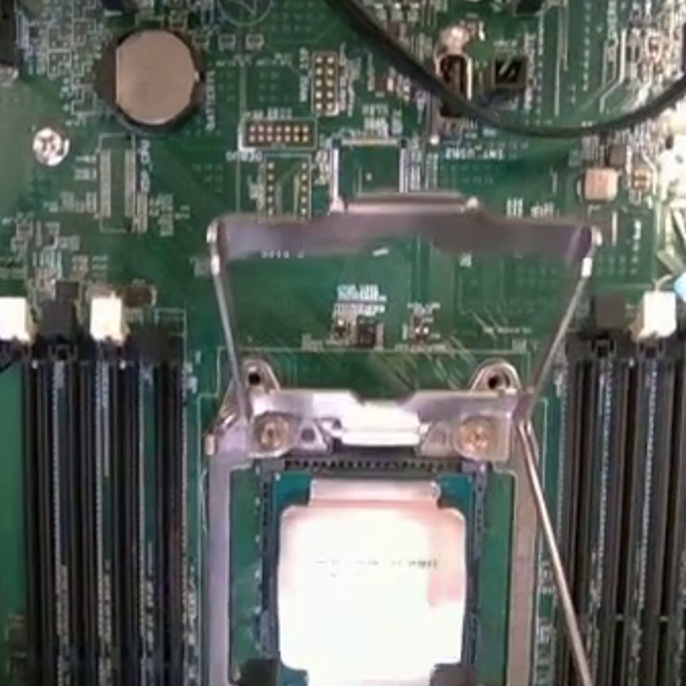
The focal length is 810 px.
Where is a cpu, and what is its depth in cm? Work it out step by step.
Pixel: (371, 578)
Opposite edges: (277, 586), (467, 586)
Span in pixels = 467 − 277 = 190 px
Physical span ≈ 4.3 cm
Depth = focal length × physical span ÷ span in pixels = 810 × 4.3 ÷ 190 = 18.3 cm
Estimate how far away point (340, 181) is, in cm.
18.3
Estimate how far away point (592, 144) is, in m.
0.18
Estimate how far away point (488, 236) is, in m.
0.12
